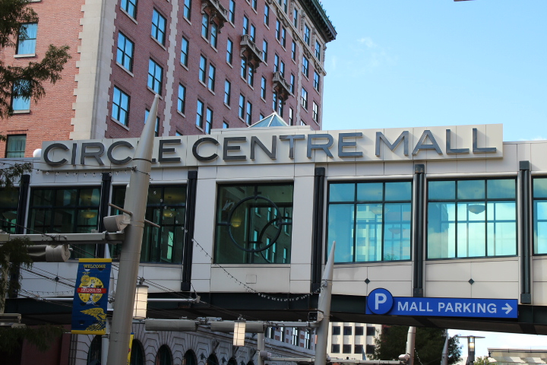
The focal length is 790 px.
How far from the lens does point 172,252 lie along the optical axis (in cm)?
3609

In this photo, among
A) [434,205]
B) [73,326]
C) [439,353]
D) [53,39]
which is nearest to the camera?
[73,326]

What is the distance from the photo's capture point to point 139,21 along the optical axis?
50781mm

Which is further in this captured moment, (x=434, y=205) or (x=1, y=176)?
(x=434, y=205)

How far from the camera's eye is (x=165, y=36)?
54.2m

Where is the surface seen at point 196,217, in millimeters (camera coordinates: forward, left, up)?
(35969, 3524, -1580)

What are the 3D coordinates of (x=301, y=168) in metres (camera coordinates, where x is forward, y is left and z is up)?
(35.44, -1.28, 0.63)

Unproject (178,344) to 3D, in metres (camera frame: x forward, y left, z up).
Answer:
(56.19, 6.75, -11.58)

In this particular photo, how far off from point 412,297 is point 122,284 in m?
18.2

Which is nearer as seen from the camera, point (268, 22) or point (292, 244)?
point (292, 244)

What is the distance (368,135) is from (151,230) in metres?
10.9

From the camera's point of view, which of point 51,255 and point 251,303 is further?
point 251,303

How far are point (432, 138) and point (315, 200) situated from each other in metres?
5.74

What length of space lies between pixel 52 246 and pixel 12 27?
20.9ft

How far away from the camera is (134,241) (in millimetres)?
17344

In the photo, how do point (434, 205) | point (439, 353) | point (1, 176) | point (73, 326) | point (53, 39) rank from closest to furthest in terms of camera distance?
point (73, 326)
point (1, 176)
point (434, 205)
point (53, 39)
point (439, 353)

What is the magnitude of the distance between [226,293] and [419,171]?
1003cm

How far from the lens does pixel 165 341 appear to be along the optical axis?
5409 centimetres

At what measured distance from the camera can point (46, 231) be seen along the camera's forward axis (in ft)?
124

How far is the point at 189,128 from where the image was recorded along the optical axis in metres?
57.2

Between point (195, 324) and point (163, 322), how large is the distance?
1.29 m

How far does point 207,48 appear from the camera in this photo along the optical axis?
200ft

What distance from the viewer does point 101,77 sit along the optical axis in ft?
150
